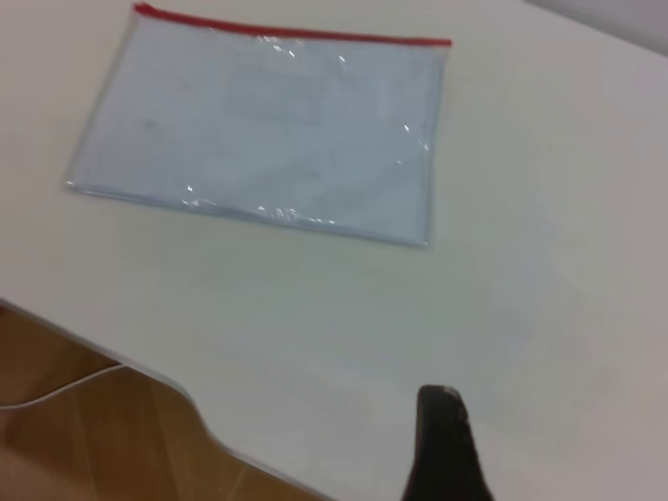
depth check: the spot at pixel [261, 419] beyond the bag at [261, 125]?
No
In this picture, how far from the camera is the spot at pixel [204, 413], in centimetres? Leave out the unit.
45.4
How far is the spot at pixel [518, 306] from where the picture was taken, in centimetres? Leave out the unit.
52.3
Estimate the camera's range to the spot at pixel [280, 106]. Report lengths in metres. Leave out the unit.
0.607
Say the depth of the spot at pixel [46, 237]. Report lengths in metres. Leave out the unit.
0.518
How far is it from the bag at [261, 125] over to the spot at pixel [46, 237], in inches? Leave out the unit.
8.3
